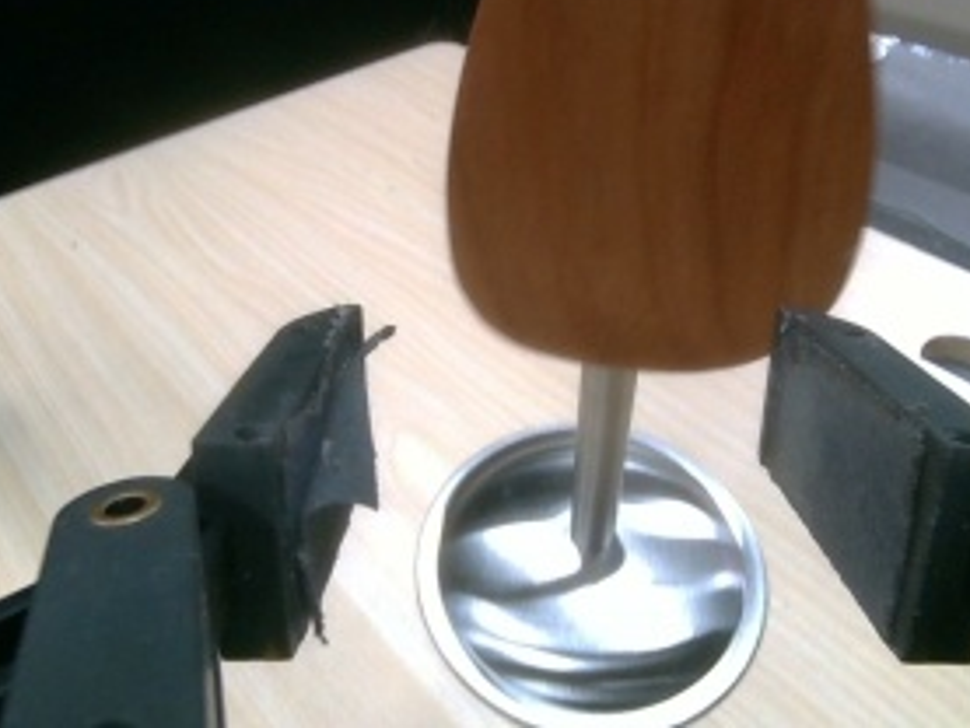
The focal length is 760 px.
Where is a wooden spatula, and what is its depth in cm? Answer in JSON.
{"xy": [663, 131], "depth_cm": 13.6}
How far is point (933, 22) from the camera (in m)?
1.510
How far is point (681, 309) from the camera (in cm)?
15.9
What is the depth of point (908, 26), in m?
1.548
